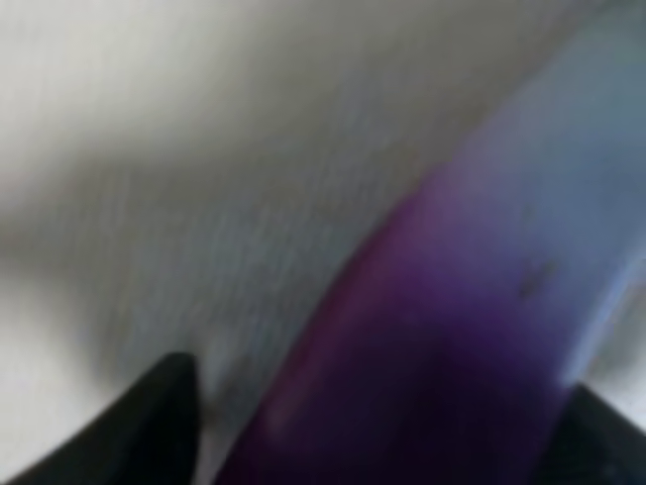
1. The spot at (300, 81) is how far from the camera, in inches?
3.6 in.
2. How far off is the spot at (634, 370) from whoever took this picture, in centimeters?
10.1 cm.
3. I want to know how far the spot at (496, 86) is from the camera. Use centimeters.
9.1 cm.
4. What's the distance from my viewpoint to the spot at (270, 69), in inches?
3.6 in.
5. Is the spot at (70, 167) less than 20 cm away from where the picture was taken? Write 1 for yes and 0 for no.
1
